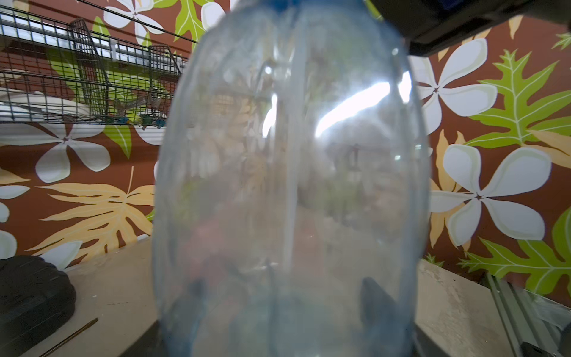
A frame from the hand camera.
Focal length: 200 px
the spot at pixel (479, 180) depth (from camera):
50.2 cm
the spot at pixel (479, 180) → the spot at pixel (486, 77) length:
22.8 cm
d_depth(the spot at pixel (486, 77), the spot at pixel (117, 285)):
9.2 cm
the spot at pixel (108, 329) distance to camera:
30.0 cm
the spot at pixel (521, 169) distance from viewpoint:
45.5 cm
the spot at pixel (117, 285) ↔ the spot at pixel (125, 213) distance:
16.4 cm
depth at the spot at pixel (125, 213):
47.3 cm
